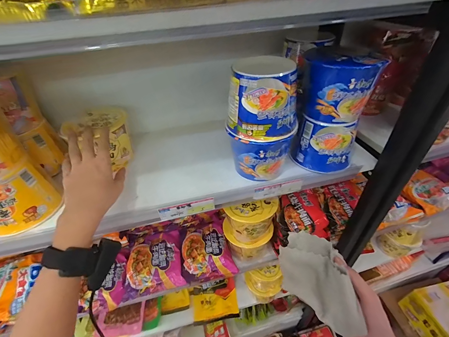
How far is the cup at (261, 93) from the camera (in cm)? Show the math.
Endpoints: (261, 56), (261, 141)
Actual span: about 14.8 cm
Span in pixels = 141 - 56 = 85 px
Focal length: about 230 px
Distance = focal length * actual span / span in pixels = 230 * 14.8 / 85 = 40.0 cm
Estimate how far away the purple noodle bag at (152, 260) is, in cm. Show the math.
Endpoints: (126, 269), (181, 260)
Actual span: about 14.8 cm
Span in pixels = sqrt((181 - 126)^2 + (269 - 260)^2) = 56 px
Distance = focal length * actual span / span in pixels = 230 * 14.8 / 56 = 60.8 cm
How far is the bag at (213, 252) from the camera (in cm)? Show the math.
Endpoints: (199, 225), (214, 279)
Actual span: about 15.3 cm
Span in pixels = sqrt((214 - 199)^2 + (279 - 225)^2) = 56 px
Distance = focal length * actual span / span in pixels = 230 * 15.3 / 56 = 62.8 cm
